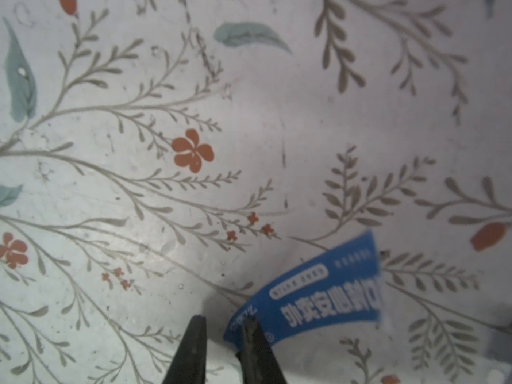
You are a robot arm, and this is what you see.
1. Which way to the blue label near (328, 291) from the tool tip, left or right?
Right.
